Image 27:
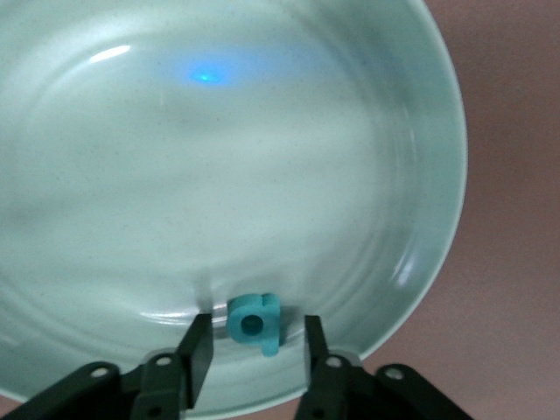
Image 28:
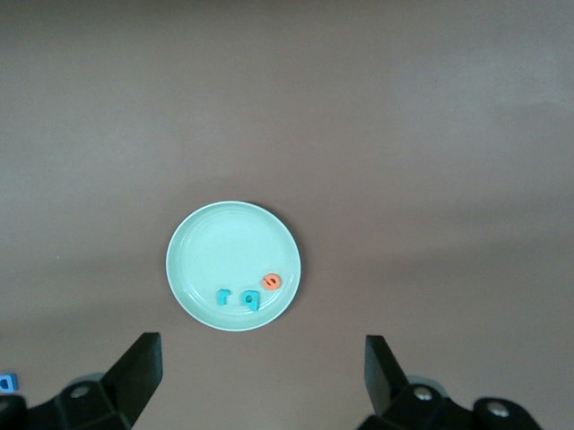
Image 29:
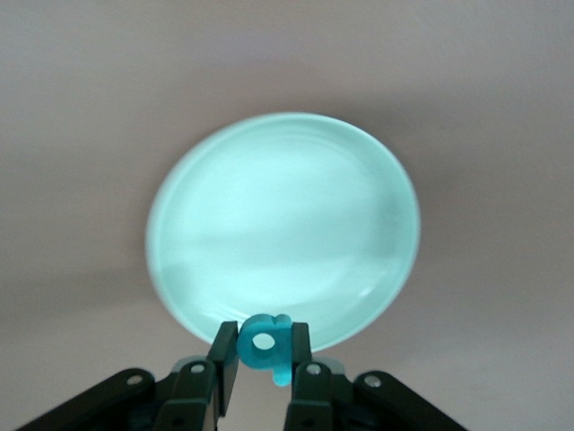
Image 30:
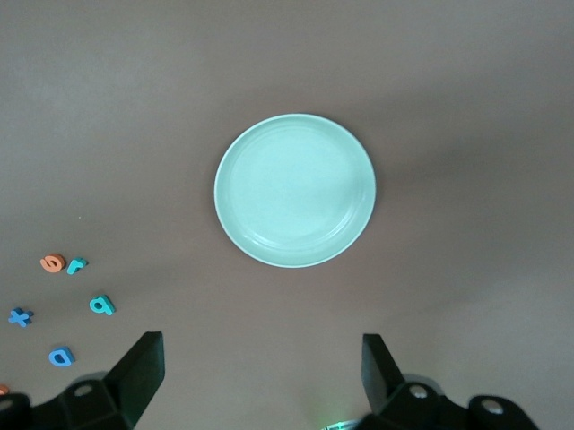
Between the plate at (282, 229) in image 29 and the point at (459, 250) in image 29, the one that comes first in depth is the plate at (282, 229) in image 29.
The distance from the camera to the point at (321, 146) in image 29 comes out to 247 mm.
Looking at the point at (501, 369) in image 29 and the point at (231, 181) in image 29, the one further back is the point at (501, 369) in image 29.
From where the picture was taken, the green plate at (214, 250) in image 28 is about 527 mm away.
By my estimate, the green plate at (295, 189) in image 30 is 446 mm from the camera.
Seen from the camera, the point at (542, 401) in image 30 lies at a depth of 617 mm.
